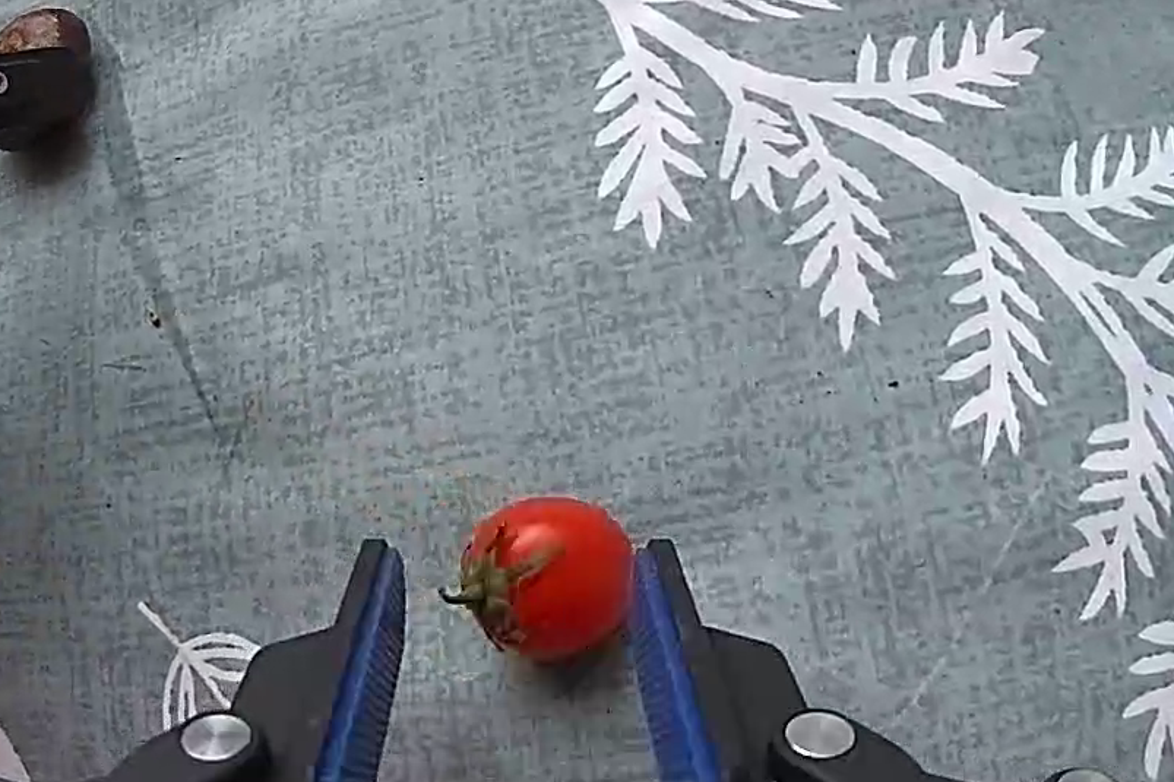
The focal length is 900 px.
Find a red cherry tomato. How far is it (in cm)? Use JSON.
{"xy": [553, 579], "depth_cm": 12.9}
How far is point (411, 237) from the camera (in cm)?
18.1
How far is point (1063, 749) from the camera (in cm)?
12.2
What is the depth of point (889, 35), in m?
0.164
